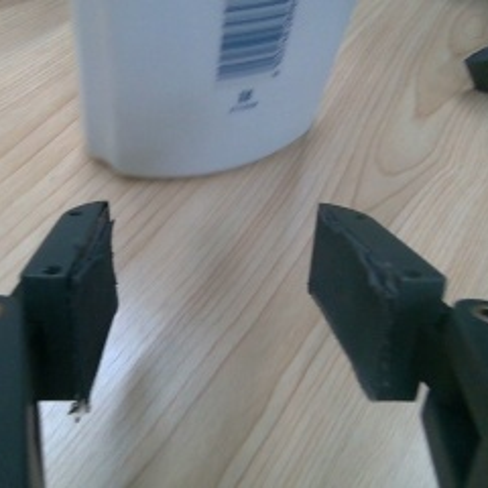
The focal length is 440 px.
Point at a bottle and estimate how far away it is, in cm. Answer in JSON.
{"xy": [204, 70], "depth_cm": 13.5}
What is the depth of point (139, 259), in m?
0.164
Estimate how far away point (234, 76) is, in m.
0.140
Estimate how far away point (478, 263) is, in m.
0.170
